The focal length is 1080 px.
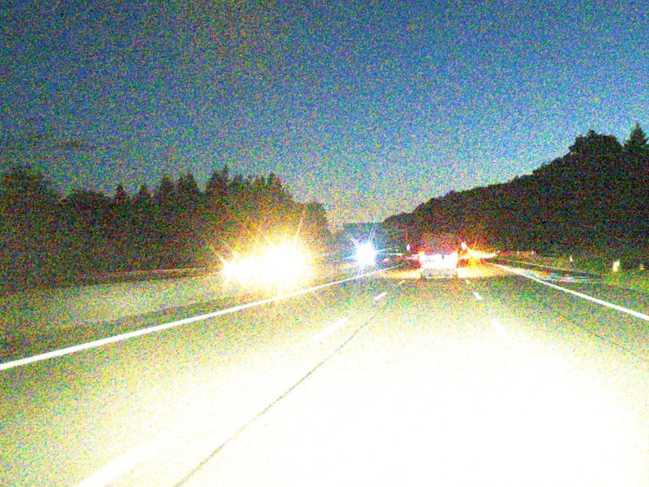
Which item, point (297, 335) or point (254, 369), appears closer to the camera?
point (254, 369)

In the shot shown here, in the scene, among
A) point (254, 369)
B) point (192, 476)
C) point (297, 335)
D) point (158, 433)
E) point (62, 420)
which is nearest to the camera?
point (192, 476)

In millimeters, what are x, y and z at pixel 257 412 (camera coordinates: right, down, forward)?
(-657, 1605, 10909)

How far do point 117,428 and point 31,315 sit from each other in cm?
1293

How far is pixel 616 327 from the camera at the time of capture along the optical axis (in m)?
23.1

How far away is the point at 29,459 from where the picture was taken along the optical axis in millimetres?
8653

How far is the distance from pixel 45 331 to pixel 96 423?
41.7 ft

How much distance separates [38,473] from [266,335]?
1335cm

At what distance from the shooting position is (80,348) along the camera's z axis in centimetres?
1855

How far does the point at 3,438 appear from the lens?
965 cm

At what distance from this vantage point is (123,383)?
1354 centimetres

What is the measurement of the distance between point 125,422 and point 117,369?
192 inches

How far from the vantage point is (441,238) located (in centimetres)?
5638

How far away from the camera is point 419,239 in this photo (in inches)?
2231

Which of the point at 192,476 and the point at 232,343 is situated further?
the point at 232,343

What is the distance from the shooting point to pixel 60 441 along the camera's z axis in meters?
9.40

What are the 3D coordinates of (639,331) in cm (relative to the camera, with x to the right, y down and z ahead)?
(650, 173, 2180)

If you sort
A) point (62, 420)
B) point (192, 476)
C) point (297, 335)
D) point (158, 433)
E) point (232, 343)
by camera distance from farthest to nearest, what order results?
point (297, 335), point (232, 343), point (62, 420), point (158, 433), point (192, 476)

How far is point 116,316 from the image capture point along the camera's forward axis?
27.2m

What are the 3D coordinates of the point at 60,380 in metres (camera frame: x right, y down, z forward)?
(-3.23, 1.61, 13.84)

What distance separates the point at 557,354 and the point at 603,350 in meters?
1.10

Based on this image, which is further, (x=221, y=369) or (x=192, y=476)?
(x=221, y=369)

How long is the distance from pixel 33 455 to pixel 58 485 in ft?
4.06
